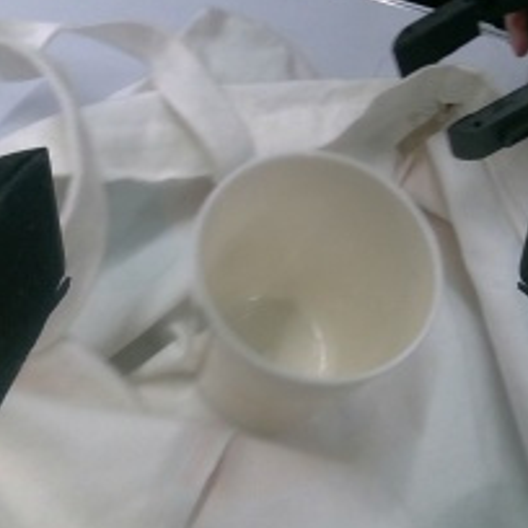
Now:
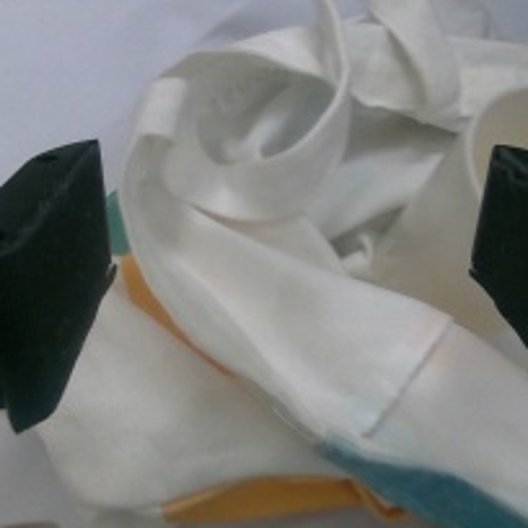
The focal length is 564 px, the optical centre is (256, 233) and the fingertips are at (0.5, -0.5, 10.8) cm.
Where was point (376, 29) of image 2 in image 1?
[150, 98]
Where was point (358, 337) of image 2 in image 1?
[125, 484]
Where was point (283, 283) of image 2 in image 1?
[41, 433]
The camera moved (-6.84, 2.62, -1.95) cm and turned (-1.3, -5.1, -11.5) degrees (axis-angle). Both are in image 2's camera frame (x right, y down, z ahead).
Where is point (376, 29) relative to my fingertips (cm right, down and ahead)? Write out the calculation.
In image 1: (150, 98)
Lens distortion: small
Corrected for the turn = (150, 98) rotated by (1.3, 5.1, 11.5) degrees = (230, 73)
Parallax in x = 230 - 376 = -146 px
Pixels from centre = 230 - 256 = -26 px
Depth = (focal length · move right - pixels from centre · move ahead) / parallax = (564 · (-6.84) - (-26) · (-1.95)) / (-146) = (-3857.76 - 50.7) / (-146) = -3908.46 / (-146) = 26.8 cm
Right of the camera = (x - centre x) · depth / focal length = (376 - 256) · 26.8 / 564 = 5.7 cm
Down from the camera = (y - centre y) · depth / focal length = (29 - 233) · 26.8 / 564 = -9.7 cm
From the fingertips = (right, down, depth) - fingertips = (5.7, -9.7, 26.8) - (0.5, -0.5, 10.8) = (5.2, -9.2, 16.0) cm
Between the fingers? no
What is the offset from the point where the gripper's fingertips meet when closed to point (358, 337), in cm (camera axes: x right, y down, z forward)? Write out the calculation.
In image 1: (125, 484)
Lens distortion: small
Corrected for the turn = (125, 484) rotated by (1.3, 5.1, 11.5) degrees = (133, 439)
Parallax in x = 133 - 358 = -225 px
Pixels from centre = 133 - 256 = -123 px
Depth = (focal length · move right - pixels from centre · move ahead) / parallax = (564 · (-6.84) - (-123) · (-1.95)) / (-225) = (-3857.76 - 239.85) / (-225) = -4097.61 / (-225) = 18.2 cm
Right of the camera = (x - centre x) · depth / focal length = (358 - 256) · 18.2 / 564 = 3.3 cm
Down from the camera = (y - centre y) · depth / focal length = (337 - 233) · 18.2 / 564 = 3.4 cm
From the fingertips = (right, down, depth) - fingertips = (3.3, 3.4, 18.2) - (0.5, -0.5, 10.8) = (2.8, 3.9, 7.4) cm
Between the fingers? no
